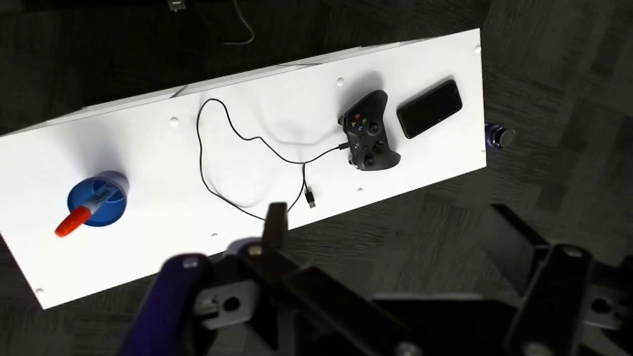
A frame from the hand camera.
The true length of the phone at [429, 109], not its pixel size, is 6 inches.
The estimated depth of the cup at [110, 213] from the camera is 22 inches.
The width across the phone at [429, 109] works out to 3 inches.
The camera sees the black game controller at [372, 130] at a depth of 26 inches.
